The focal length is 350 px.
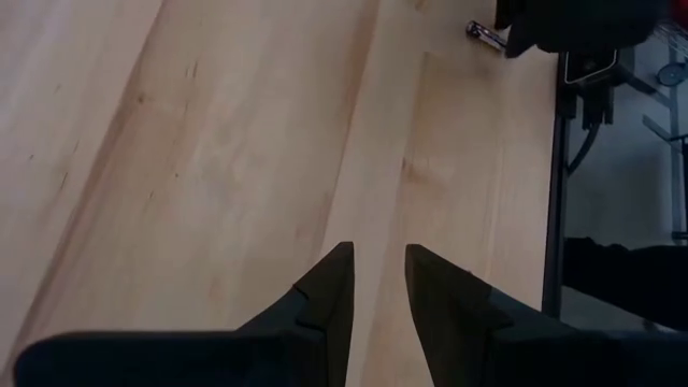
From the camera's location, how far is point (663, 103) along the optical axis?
5.877ft

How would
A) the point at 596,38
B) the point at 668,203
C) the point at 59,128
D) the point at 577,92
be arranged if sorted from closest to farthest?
the point at 59,128
the point at 596,38
the point at 577,92
the point at 668,203

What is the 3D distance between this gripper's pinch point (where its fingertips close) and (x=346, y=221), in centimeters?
12.9

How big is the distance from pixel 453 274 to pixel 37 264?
20.5 cm

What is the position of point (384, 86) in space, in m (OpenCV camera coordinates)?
(0.029, -0.085, 0.267)

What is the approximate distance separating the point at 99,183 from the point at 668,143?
237.3cm

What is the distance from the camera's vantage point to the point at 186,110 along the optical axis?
0.213 meters

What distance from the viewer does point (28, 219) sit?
0.578 ft

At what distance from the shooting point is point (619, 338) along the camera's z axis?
0.034m

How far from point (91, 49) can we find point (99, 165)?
0.068 meters

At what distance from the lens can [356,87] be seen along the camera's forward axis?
0.257 meters

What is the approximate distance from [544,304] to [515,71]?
21.0 centimetres

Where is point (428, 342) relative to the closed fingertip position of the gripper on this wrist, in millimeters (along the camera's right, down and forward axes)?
(10, 17, -24)

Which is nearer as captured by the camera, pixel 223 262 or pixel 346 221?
pixel 223 262

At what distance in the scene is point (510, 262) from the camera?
0.930 ft

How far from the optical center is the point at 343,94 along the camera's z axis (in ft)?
0.830

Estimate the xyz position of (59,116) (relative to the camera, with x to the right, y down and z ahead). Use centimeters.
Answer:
(-15.7, -4.4, 18.8)

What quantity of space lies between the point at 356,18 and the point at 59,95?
0.200 metres

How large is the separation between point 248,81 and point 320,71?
0.171 ft

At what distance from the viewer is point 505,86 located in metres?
0.314

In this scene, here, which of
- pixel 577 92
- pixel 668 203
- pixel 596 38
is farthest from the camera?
pixel 668 203

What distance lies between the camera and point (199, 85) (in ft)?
0.713

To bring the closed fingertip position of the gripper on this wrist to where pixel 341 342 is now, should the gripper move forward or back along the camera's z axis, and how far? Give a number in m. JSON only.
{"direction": "back", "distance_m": 0.037}

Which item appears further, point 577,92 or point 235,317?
point 577,92

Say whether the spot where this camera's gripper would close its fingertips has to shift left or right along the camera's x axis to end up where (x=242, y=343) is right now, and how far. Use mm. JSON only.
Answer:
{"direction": "left", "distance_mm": 20}

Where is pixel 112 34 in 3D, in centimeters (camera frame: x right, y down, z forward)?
(-13.9, -9.6, 20.4)

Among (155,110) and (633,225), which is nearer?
(155,110)
